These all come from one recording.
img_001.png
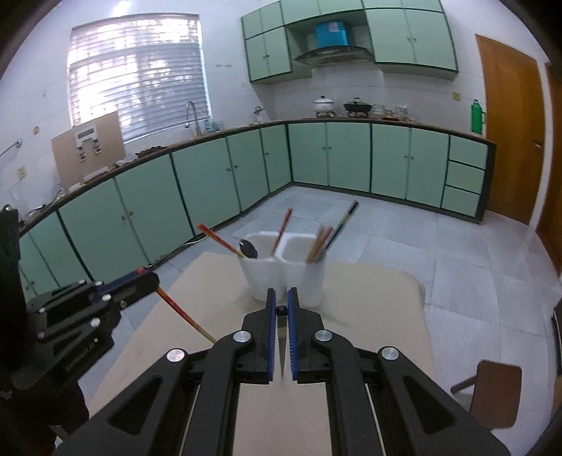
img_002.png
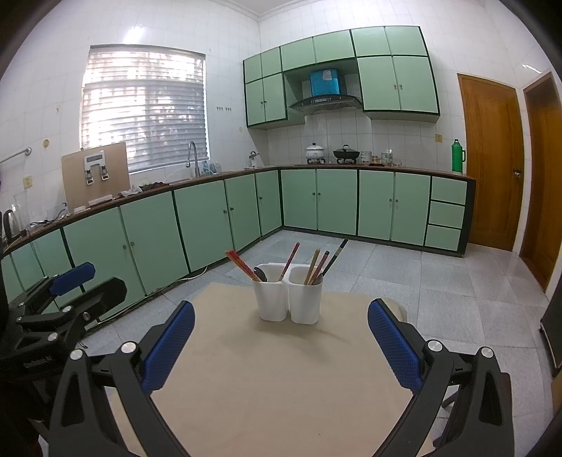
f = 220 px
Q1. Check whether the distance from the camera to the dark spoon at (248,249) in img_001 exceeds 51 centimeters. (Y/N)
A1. N

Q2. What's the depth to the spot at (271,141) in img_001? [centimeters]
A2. Roughly 204 centimeters from the viewpoint.

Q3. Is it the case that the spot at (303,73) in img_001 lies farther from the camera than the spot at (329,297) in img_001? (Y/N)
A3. Y

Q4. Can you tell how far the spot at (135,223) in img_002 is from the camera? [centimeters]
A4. Roughly 121 centimeters.

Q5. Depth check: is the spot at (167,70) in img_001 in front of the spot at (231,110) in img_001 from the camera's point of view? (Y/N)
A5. Y

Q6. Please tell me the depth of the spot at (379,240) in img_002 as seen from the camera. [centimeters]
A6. Roughly 207 centimeters.

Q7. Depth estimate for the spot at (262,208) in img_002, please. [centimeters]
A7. 232 centimeters.

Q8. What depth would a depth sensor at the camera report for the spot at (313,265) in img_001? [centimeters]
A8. It's 32 centimeters away.

